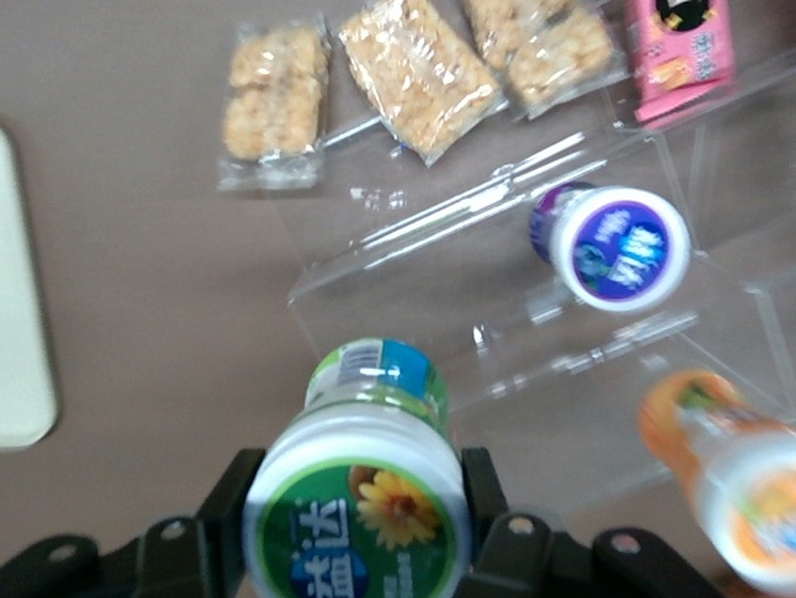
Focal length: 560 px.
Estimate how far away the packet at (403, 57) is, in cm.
37.8
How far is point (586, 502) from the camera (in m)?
0.301
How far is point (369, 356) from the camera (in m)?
0.189
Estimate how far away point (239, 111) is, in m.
0.374
